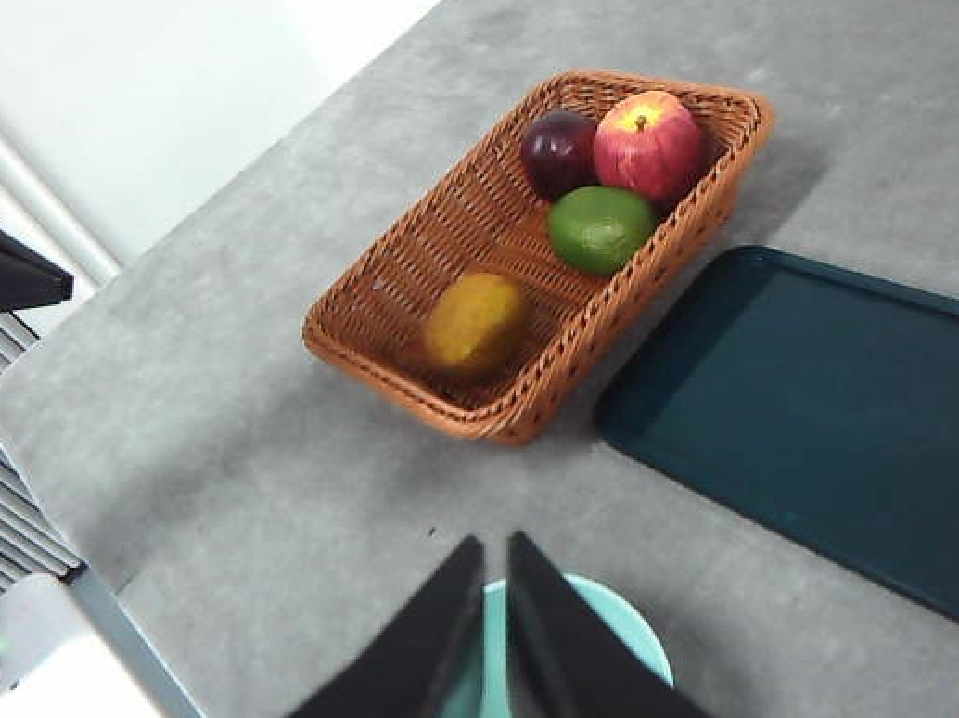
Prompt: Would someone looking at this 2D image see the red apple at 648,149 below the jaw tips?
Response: no

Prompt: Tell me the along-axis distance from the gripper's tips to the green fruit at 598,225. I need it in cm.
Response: 39.2 centimetres

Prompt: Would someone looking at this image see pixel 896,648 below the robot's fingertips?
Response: yes

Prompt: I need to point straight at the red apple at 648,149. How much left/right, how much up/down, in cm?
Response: 9.5 centimetres to the right; 0.8 centimetres up

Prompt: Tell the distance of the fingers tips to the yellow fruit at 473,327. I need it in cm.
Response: 37.9 centimetres

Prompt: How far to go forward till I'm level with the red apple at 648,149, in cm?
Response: 41.7 centimetres

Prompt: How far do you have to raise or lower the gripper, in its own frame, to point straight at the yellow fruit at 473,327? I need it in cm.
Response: 9.0 centimetres down

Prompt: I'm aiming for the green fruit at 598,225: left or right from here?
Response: right

